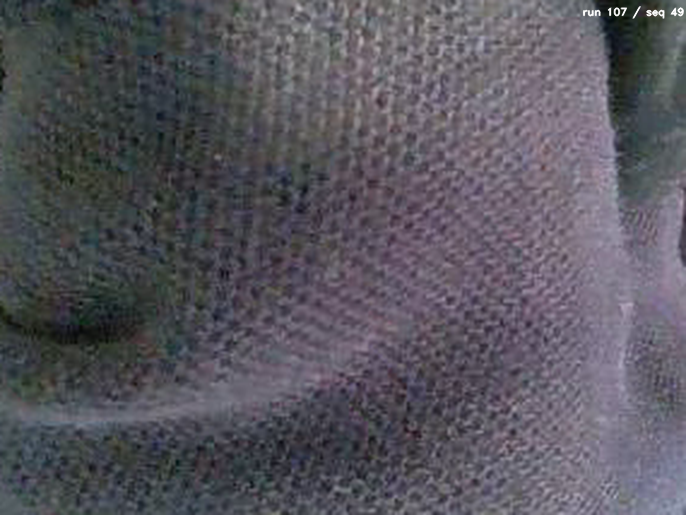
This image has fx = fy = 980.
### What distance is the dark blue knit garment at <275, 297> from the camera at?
Somewhere near 2.3 inches.

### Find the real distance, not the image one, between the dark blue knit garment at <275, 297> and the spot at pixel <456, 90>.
Roughly 0.7 inches.

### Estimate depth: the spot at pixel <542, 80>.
Somewhere near 2.5 inches.

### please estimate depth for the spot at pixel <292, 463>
It's about 2.5 inches away.

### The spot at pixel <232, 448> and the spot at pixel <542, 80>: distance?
Close to 1.2 inches.

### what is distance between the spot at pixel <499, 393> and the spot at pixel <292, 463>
About 0.6 inches apart.

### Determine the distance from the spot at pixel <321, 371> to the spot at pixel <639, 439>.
Estimated: 1.2 inches.

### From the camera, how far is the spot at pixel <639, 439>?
The spot at pixel <639, 439> sits about 3.0 inches away.

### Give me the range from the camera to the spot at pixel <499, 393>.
Approximately 2.6 inches.

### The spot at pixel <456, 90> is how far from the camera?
Maybe 2.4 inches.

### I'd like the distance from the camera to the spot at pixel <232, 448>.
2.5 inches or so.

